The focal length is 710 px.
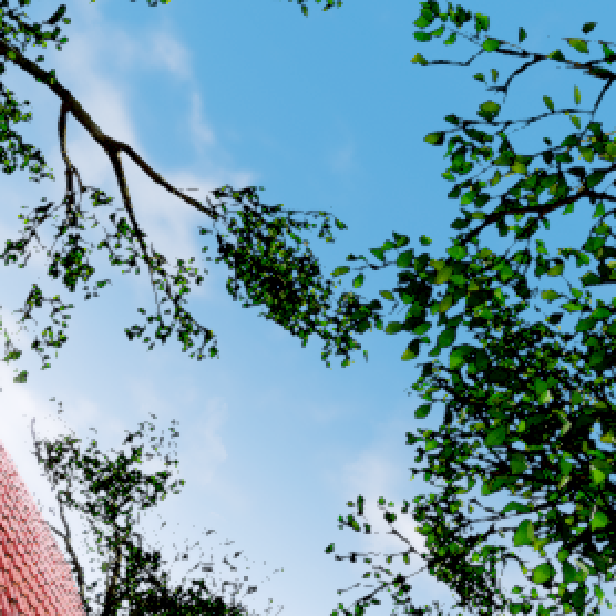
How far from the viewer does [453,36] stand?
5.75 meters

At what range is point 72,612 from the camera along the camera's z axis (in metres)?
16.0

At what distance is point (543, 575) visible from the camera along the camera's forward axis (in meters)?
3.23

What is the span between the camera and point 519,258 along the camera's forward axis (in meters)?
4.98

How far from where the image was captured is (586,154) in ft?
14.9

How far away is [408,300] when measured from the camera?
468 centimetres

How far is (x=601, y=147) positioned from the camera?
14.4 ft
